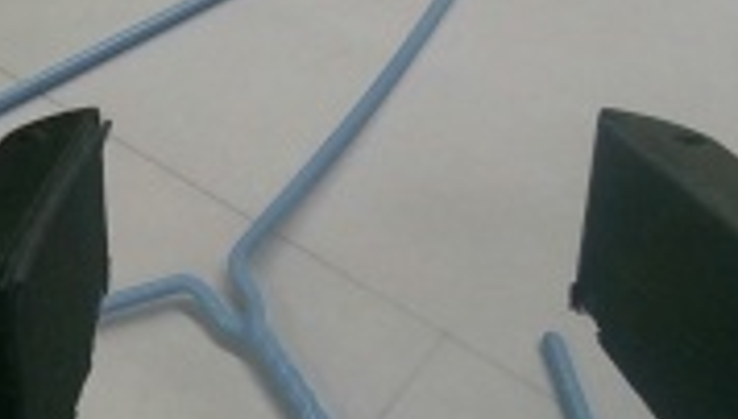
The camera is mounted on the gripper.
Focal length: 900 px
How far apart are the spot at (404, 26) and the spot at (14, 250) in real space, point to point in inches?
8.6 inches.

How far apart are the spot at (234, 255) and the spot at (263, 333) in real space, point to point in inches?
0.9 inches.

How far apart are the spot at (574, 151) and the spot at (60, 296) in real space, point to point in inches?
7.1 inches.

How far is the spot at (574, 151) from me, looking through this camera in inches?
9.5 inches.

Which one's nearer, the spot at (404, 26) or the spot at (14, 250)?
The spot at (14, 250).

